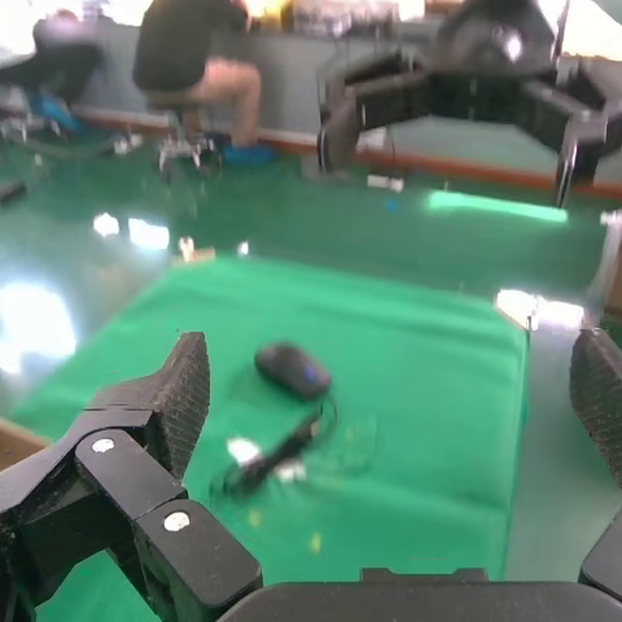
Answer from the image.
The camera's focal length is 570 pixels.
longest extent of the black mouse:
9.8 centimeters.
the black mouse camera distance:
70.0 centimeters.
the black mouse real width:
5.2 centimeters.
